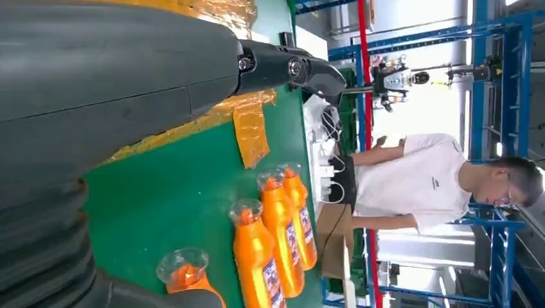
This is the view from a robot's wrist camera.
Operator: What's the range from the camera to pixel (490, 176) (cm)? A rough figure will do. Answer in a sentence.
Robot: In camera coordinates, pixel (490, 176) has a depth of 123 cm.
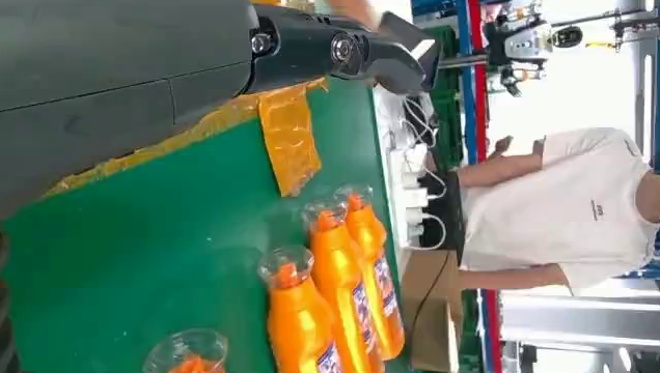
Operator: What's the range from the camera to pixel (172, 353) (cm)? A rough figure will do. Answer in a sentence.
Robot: In camera coordinates, pixel (172, 353) has a depth of 33 cm.
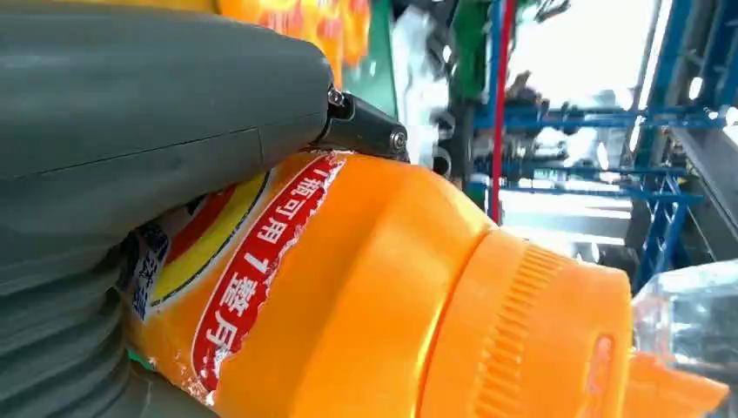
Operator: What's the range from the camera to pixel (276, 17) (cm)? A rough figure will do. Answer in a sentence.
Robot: In camera coordinates, pixel (276, 17) has a depth of 35 cm.
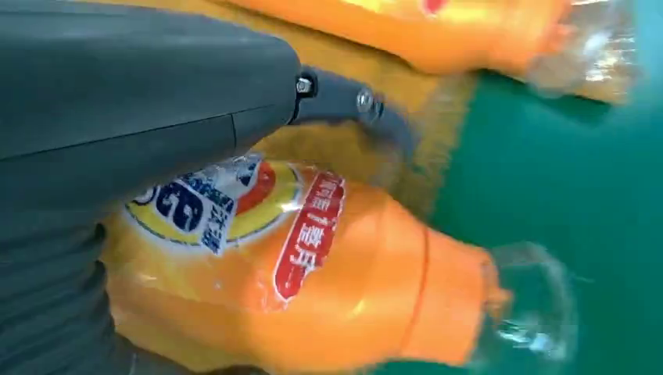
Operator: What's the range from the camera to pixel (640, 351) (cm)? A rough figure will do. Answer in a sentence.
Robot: In camera coordinates, pixel (640, 351) has a depth of 14 cm.
